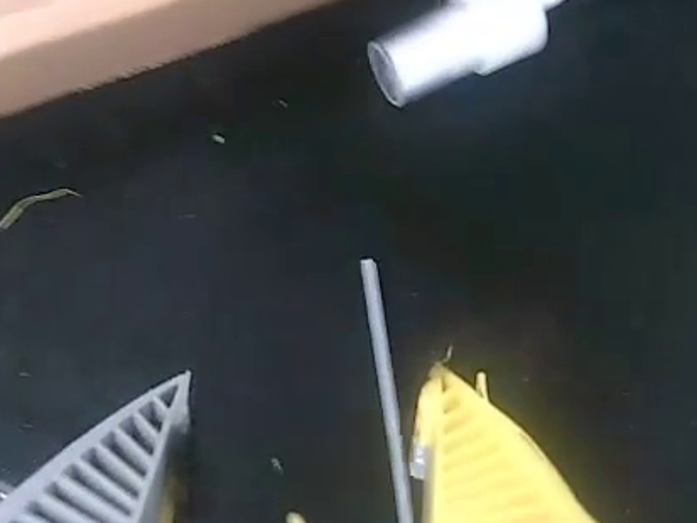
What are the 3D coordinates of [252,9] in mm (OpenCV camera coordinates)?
(-23, -61, 188)

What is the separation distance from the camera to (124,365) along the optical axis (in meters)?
0.205

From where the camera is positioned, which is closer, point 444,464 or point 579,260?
point 444,464

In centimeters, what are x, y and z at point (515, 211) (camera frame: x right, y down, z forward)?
(4.7, -1.4, 22.3)

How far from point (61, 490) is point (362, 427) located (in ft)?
0.417

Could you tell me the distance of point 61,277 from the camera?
0.662ft

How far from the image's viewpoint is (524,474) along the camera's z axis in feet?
0.348

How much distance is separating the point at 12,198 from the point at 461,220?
12.3 cm

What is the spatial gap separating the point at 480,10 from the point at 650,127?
0.063m

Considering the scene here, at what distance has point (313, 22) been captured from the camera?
213 mm

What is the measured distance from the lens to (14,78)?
0.581ft

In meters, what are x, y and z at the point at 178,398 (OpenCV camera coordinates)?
(-0.027, 0.022, 0.121)

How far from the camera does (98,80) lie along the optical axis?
20.1 centimetres

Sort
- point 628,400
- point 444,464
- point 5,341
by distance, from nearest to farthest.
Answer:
point 444,464 → point 5,341 → point 628,400

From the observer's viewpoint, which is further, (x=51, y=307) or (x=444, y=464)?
(x=51, y=307)

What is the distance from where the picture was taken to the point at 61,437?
0.202m

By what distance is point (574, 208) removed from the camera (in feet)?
0.741

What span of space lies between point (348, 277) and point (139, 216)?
0.060 meters

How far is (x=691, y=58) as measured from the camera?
23.2 centimetres

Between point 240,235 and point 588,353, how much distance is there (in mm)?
105

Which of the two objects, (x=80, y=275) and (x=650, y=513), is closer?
(x=80, y=275)

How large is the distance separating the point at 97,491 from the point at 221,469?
115 millimetres

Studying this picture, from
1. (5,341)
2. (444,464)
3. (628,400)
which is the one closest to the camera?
(444,464)
